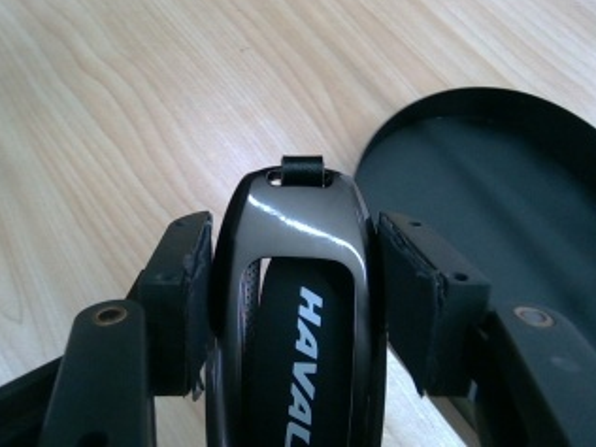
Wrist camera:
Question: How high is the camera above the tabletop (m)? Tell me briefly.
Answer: The camera is at 0.232 m.

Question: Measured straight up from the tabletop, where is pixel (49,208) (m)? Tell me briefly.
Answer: It's 0.000 m up.

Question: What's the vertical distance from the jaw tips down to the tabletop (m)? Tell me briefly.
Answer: The tips are 0.123 m up.

